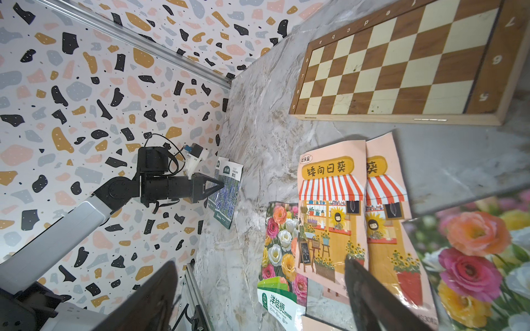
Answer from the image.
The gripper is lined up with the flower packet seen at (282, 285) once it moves 0.033 metres to the right and 0.213 metres down.
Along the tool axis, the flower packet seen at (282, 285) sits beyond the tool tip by 0.126 metres.
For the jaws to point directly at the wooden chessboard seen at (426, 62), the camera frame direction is up.
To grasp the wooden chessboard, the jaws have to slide right.
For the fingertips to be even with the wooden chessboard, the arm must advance 0.129 metres.
